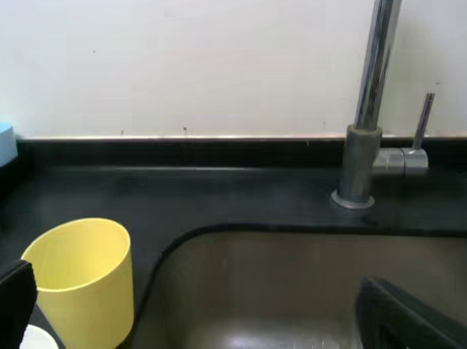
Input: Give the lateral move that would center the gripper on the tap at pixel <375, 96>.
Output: 18.3 cm to the right, approximately.
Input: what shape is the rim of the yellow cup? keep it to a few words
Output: round, like a circle
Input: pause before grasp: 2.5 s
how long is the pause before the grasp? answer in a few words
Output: 2.5 s
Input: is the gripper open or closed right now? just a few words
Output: it's open
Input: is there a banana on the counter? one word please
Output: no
